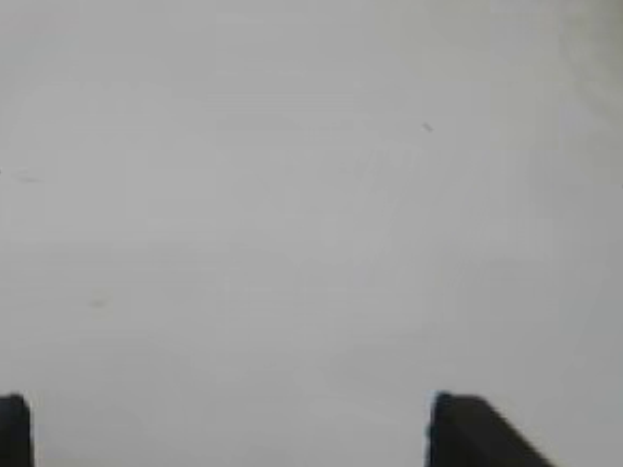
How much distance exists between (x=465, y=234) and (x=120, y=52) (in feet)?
0.530

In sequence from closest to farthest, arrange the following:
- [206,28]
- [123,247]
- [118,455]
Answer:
[118,455] < [123,247] < [206,28]

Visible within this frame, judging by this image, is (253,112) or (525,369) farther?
(253,112)

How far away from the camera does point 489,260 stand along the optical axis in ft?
1.332

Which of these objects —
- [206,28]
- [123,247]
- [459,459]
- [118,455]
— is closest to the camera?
[459,459]

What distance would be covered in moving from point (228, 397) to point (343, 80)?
0.149m

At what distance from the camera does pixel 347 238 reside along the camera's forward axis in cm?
40.9

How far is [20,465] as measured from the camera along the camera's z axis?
4.45 inches

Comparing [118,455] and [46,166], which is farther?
[46,166]

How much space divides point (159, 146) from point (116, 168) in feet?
0.063

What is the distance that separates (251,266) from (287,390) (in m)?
0.051

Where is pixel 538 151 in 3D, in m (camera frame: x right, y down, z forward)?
(0.087, -0.032, 0.436)

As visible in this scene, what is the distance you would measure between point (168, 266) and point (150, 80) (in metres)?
0.091

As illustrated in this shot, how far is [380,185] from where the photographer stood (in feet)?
1.388

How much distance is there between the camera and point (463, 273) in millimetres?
403

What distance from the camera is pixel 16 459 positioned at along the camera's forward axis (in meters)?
0.110

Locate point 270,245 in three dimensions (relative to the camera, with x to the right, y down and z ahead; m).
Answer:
(-0.015, 0.004, 0.405)

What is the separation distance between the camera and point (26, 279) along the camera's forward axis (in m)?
0.392

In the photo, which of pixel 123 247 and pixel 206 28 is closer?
pixel 123 247

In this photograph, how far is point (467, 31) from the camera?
0.472 meters

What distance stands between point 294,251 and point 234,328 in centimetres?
3.9

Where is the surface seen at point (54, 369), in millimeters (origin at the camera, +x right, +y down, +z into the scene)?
(-88, 46, 373)

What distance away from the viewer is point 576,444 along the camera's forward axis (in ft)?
1.204
